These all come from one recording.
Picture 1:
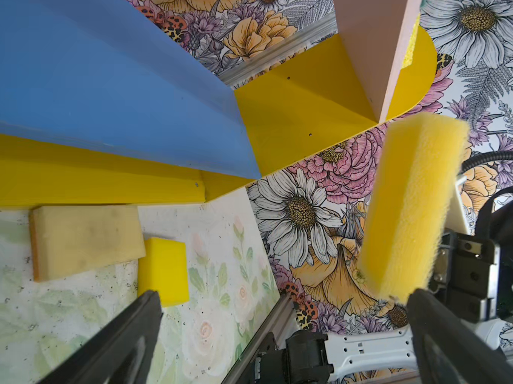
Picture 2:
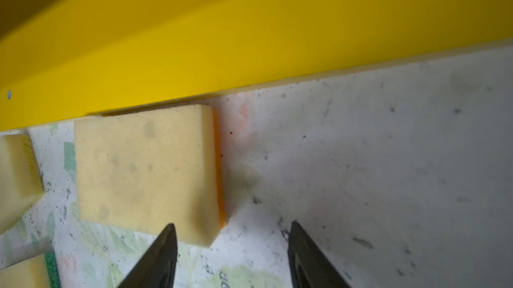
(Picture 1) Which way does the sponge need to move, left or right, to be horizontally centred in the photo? left
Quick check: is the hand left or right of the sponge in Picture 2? right
